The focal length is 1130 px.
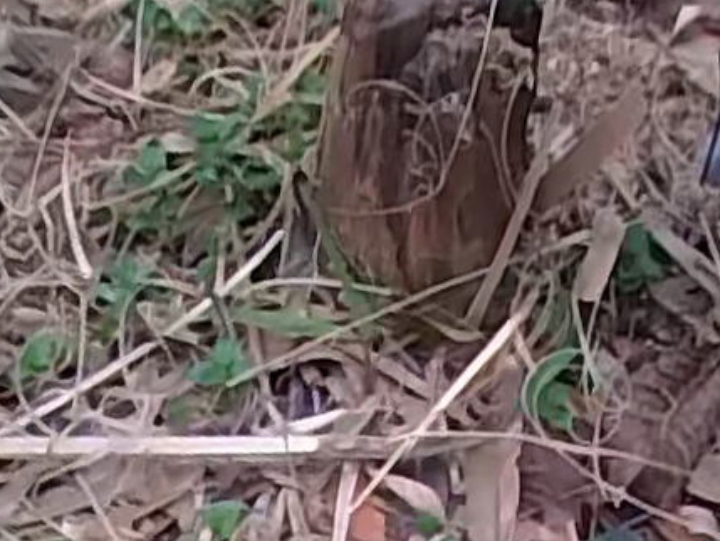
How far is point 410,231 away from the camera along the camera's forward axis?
2.505ft

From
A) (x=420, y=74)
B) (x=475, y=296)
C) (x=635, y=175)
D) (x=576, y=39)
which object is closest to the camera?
(x=420, y=74)

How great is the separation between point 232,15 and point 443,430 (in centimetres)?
52.4

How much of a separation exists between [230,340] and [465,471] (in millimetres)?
193

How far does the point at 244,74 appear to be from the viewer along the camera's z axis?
3.146 feet

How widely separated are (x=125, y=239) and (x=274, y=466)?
27.7 cm

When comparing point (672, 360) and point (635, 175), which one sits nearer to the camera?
point (672, 360)

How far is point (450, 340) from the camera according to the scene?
788 mm

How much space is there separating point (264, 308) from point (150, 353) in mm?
88

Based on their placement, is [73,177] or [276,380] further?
[73,177]

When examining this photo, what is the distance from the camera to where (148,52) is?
3.447ft

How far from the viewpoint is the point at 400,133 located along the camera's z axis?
74.0 centimetres

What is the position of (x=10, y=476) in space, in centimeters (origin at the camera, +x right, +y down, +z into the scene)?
(-23.2, 13.7, 75.8)

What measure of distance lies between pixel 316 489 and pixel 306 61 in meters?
0.427

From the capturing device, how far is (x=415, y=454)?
2.440 ft

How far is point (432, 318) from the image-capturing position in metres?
0.789

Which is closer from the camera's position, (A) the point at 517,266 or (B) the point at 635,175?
(A) the point at 517,266

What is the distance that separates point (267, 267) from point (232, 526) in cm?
20.9

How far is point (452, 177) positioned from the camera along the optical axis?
2.387ft

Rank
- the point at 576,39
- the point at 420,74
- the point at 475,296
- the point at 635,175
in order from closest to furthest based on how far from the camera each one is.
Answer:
the point at 420,74
the point at 475,296
the point at 635,175
the point at 576,39

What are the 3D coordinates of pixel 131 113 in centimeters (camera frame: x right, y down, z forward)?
(-20.1, -13.8, 100.4)

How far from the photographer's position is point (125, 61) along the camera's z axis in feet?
3.435

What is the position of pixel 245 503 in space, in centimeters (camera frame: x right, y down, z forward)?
(-7.5, 15.4, 74.7)
